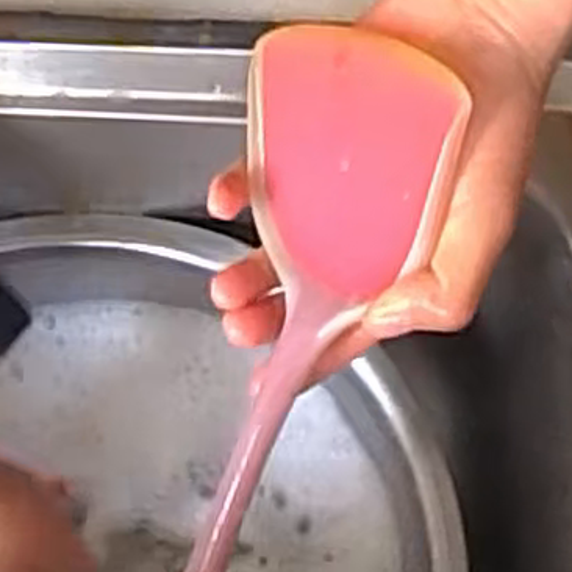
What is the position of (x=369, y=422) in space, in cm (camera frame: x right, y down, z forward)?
(4.0, 6.5, 52.0)

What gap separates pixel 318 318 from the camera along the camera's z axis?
0.391m

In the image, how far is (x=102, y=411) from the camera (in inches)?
21.75

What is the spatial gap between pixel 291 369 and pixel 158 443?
0.170 m

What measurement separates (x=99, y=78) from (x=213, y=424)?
187 mm

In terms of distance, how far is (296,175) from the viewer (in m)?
0.397

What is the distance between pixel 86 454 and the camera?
542mm

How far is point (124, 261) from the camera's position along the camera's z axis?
0.615 metres

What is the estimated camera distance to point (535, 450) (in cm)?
48.0

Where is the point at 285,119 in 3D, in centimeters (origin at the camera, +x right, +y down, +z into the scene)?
(0.0, -5.8, 39.8)

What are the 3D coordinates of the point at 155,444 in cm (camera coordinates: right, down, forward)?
(-6.5, 7.9, 54.2)

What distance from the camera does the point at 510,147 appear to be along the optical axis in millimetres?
347

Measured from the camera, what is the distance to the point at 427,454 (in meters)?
0.486

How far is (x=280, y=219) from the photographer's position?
15.92 inches
